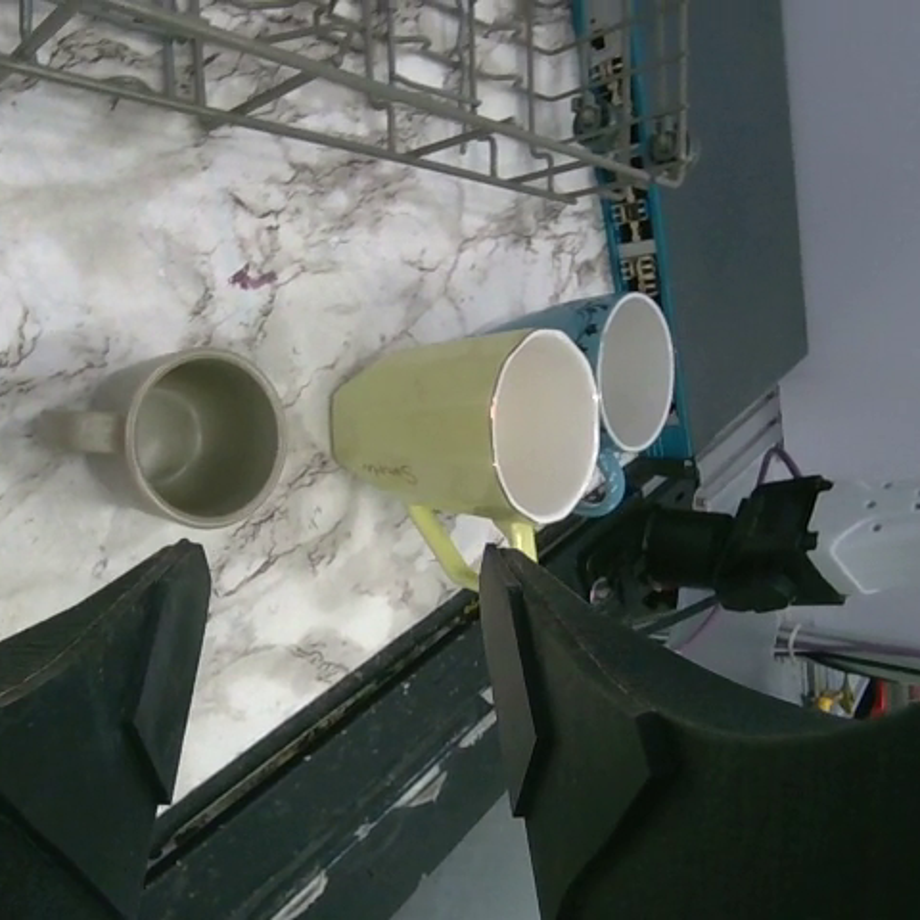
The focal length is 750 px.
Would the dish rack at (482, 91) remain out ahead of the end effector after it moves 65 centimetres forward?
Nope.

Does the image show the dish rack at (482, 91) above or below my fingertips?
Above.

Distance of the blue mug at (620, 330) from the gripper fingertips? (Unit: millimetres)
Approx. 306 millimetres.

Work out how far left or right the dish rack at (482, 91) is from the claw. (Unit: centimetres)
Right 7.1 centimetres.

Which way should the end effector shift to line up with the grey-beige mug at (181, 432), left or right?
Left.

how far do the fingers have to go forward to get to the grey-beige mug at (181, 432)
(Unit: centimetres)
Approx. 13.3 centimetres.

